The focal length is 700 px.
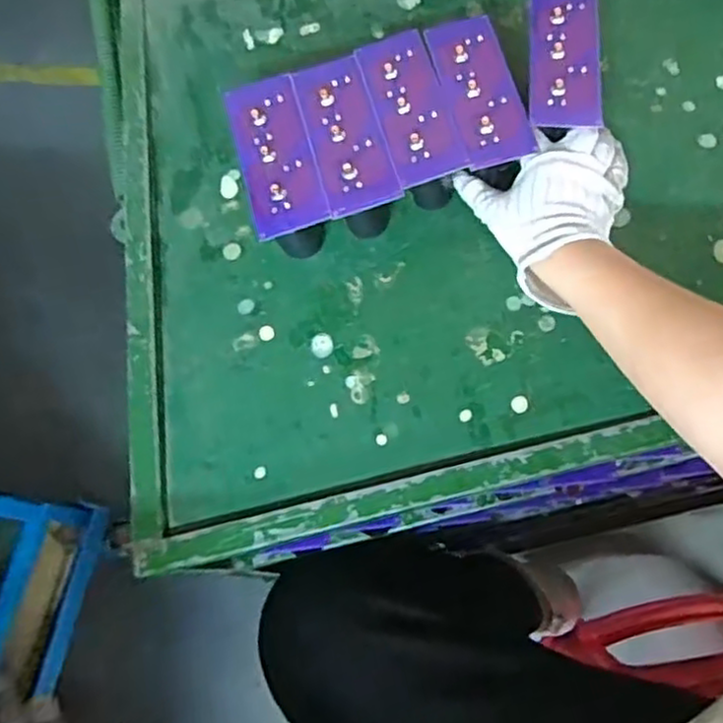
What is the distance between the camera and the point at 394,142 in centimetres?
51.1

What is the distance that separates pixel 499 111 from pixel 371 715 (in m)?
0.47

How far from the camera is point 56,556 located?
115.6cm

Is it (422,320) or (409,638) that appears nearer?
(422,320)

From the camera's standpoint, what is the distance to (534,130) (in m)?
0.49

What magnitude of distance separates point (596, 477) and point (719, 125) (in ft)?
1.00

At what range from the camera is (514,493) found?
1.902 ft

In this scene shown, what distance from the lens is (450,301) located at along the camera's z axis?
0.52m

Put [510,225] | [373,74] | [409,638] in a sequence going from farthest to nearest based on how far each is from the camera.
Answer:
[409,638] > [373,74] > [510,225]

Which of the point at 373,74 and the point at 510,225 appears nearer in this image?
the point at 510,225

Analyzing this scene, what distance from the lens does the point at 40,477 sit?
5.028 feet

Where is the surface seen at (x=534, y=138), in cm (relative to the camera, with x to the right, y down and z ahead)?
(13.0, -16.7, 49.1)

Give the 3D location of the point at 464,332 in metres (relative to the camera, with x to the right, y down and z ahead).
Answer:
(0.079, -0.023, 0.510)

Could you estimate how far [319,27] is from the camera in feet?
2.05

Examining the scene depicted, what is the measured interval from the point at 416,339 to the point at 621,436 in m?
0.16

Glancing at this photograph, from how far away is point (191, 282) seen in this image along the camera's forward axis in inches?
22.54

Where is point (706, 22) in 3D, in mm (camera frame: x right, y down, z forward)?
(304, -299, 542)

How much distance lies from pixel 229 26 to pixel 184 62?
0.178 feet

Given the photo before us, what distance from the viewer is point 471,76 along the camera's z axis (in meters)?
0.51

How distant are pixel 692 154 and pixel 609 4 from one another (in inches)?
6.59

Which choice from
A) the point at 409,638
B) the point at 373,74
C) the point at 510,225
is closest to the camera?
the point at 510,225

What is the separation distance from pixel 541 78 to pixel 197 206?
298 mm
